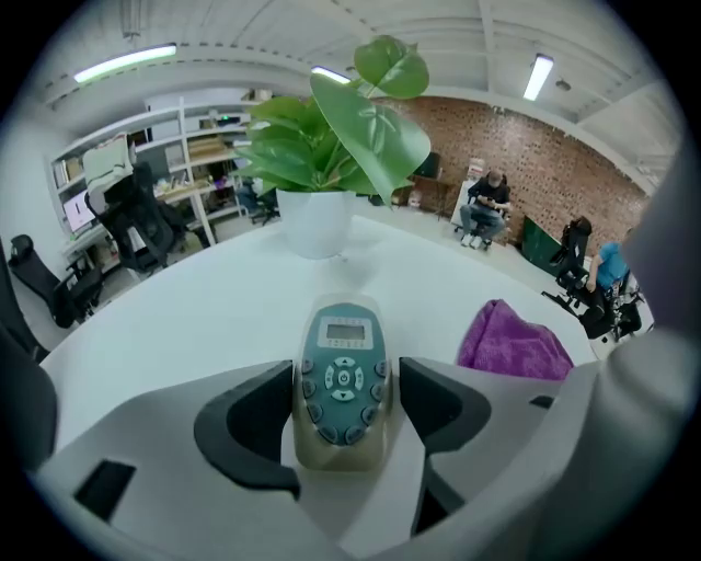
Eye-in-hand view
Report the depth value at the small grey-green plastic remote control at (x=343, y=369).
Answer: roughly 9.4 cm
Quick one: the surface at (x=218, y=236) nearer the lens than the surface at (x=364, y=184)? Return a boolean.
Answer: false
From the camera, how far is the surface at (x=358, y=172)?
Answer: roughly 16.3 cm
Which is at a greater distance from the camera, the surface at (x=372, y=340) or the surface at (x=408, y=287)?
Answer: the surface at (x=408, y=287)
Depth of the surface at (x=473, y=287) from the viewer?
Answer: roughly 18.9 cm
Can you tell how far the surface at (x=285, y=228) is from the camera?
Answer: roughly 20.1 cm
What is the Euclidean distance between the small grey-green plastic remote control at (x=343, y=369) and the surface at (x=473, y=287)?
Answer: roughly 20.0 cm
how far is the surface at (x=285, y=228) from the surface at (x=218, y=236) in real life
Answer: roughly 239.9 cm
